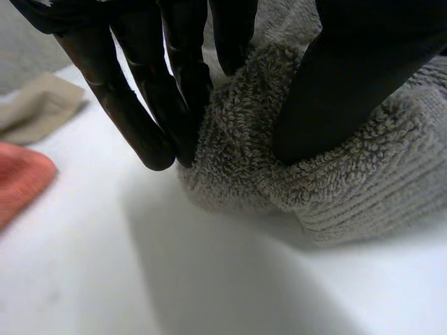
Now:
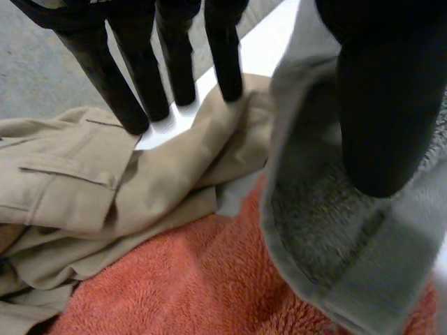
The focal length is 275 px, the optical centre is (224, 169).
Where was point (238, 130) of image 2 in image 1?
[33, 113]
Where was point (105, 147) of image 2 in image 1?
out of view
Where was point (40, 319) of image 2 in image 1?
out of view
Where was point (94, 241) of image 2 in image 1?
out of view
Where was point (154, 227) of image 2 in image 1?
out of view
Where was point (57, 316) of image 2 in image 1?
out of view
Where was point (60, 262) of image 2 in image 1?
out of view
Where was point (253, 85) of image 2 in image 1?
[50, 87]
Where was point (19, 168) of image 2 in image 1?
out of view
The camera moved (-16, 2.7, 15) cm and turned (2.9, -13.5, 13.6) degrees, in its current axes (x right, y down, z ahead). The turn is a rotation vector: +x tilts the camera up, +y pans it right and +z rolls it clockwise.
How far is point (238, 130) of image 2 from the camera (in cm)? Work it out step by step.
In image 1: (33, 113)
Lens distortion: small
Without the rotation = (33, 113) rotated by (-2.9, 13.5, -13.6) degrees = (112, 167)
Disparity in x = 112 - 238 = -126 px
Pixels from centre = 112 - 224 = -112 px
Depth = (focal length × move right - pixels from centre × move ahead) / disparity = (275 × (-16) - (-112) × 15) / (-126) = (-4400 - (-1680)) / (-126) = -2720 / (-126) = 21.6 cm
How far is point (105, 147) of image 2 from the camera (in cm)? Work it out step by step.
In image 1: out of view, so can't triangulate
Depth by eye ≈ 21.6 cm
